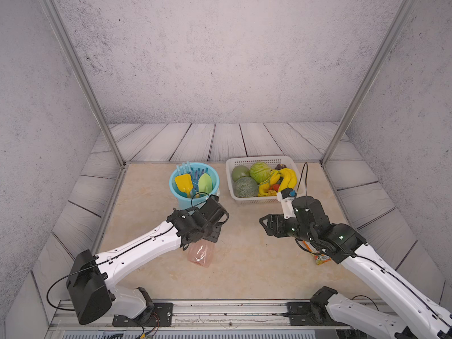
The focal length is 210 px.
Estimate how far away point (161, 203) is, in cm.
106.5
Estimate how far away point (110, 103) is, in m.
0.995
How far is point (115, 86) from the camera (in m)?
0.941
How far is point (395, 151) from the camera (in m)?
0.793
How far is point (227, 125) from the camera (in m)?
1.089
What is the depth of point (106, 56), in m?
0.845
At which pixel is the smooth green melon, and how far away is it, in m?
(238, 171), 1.090 m
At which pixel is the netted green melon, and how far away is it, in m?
(244, 186), 0.973 m
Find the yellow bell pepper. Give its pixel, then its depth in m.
(264, 190), 1.040 m
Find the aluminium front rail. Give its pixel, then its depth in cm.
(235, 315), 75.7 cm
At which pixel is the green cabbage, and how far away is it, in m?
(260, 172), 1.007 m
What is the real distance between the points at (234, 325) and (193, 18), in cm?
108.0
